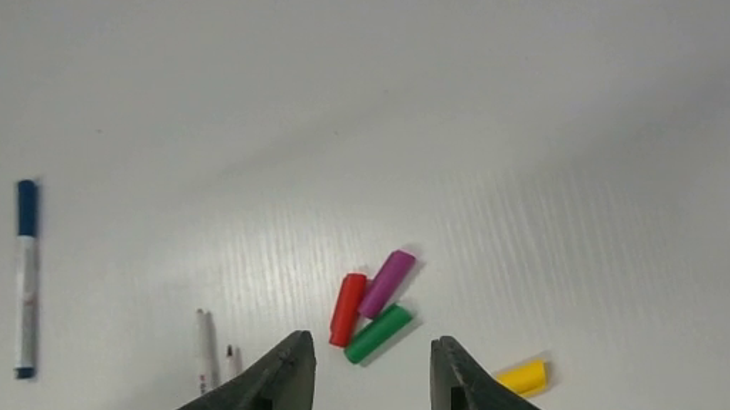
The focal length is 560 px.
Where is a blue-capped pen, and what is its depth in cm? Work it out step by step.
Pixel: (27, 190)
Edges: (27, 180), (27, 377)
Span in pixels = 377 - 180 = 197 px
True span: about 14.1 cm
Distance from the camera = focal length * true span / span in pixels = 560 * 14.1 / 197 = 40.1 cm
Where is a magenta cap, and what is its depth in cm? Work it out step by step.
Pixel: (400, 262)
Edges: (362, 315), (406, 252)
Span in pixels = sqrt((406 - 362)^2 + (315 - 252)^2) = 77 px
True span: about 4.2 cm
Distance from the camera = focal length * true span / span in pixels = 560 * 4.2 / 77 = 30.5 cm
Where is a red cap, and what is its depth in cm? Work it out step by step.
Pixel: (356, 282)
Edges: (337, 344), (357, 273)
Span in pixels = sqrt((357 - 337)^2 + (344 - 273)^2) = 74 px
True span: about 4.1 cm
Distance from the camera = focal length * true span / span in pixels = 560 * 4.1 / 74 = 31.0 cm
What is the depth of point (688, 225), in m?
0.271
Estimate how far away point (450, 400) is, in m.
0.100
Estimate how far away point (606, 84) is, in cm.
29.3
